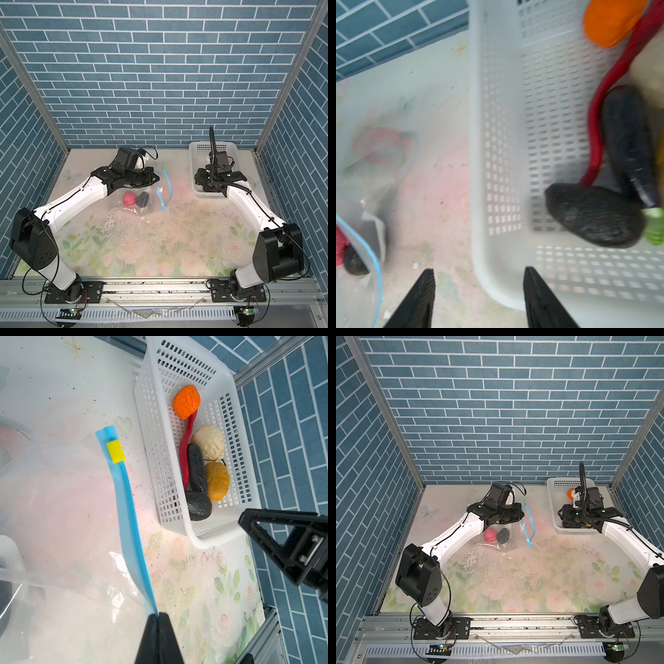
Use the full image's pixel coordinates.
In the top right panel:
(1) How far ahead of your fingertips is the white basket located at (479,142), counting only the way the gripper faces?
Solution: About 112 mm.
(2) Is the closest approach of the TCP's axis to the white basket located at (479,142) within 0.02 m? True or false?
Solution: false
